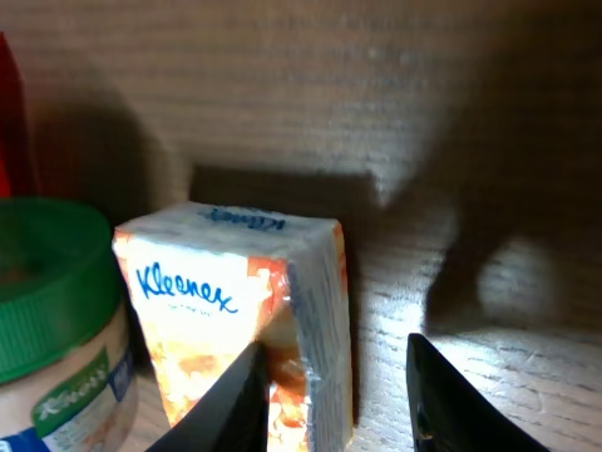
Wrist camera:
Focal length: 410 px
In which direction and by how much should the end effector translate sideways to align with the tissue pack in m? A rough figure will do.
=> 0.02 meters to the left
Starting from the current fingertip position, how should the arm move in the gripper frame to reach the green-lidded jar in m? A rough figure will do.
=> 0.08 meters to the left, then 0.01 meters up, then 0.01 meters forward
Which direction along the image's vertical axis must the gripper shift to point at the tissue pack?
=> up
